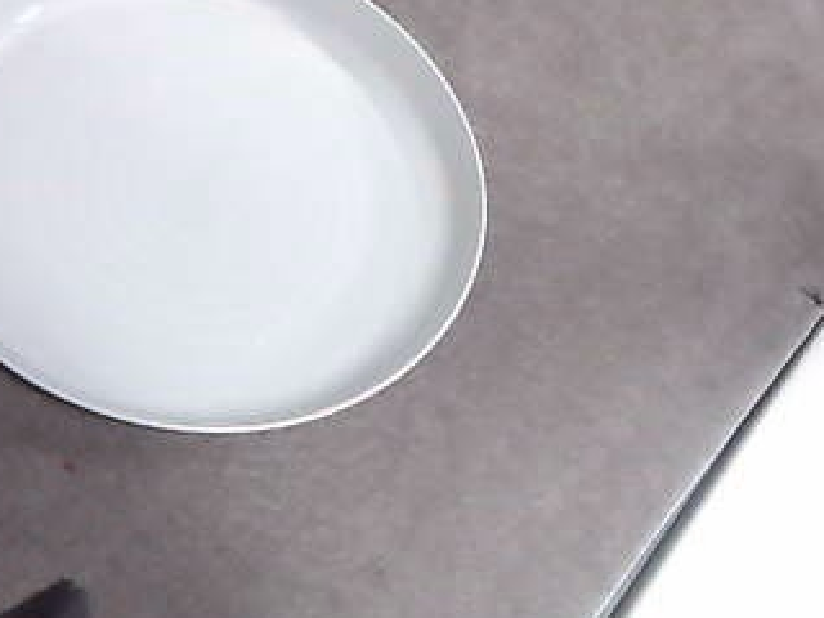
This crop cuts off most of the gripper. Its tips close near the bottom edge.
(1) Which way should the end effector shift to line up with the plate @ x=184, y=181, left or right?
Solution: Left
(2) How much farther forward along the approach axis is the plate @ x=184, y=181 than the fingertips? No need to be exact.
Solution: 11 inches
